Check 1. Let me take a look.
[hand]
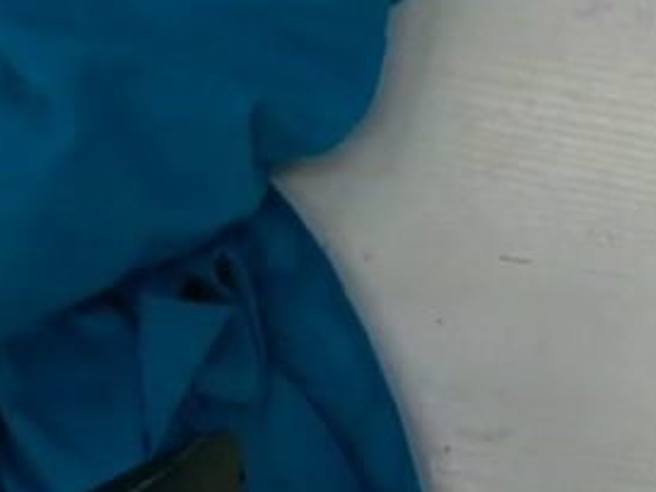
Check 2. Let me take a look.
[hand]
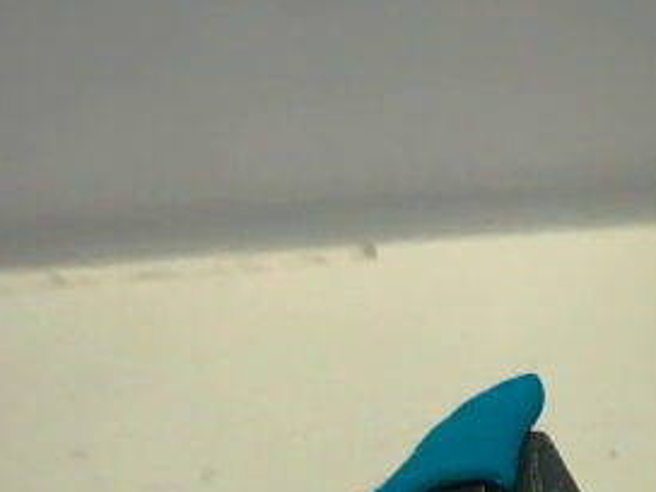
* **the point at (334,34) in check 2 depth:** 24.0 in
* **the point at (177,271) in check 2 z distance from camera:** 28.8 in
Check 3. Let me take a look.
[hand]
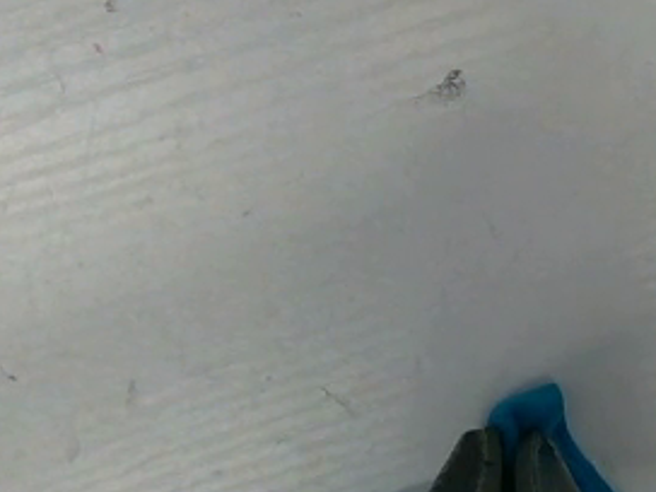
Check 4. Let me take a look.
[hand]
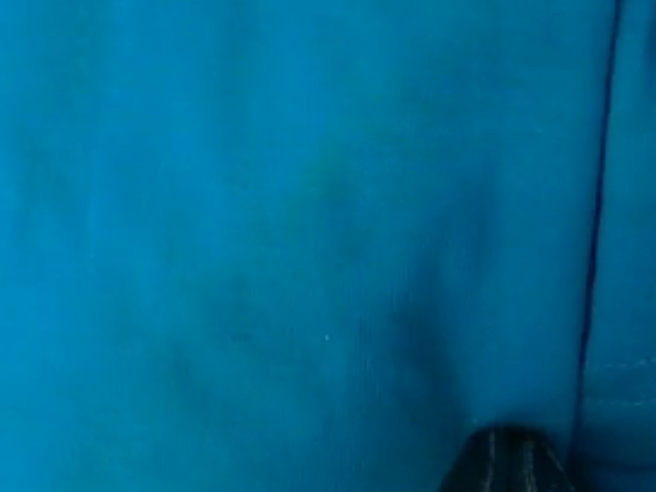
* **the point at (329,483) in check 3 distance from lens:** 6.2 in
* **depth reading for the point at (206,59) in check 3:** 5.6 in
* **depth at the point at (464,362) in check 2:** 24.8 in
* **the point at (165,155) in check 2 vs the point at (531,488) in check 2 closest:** the point at (531,488) in check 2
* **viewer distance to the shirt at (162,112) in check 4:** 5.7 in
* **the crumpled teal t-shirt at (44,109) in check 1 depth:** 10.0 in
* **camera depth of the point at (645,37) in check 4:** 4.3 in
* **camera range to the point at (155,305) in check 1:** 11.3 in
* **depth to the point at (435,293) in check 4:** 5.1 in
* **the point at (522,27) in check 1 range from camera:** 12.0 in
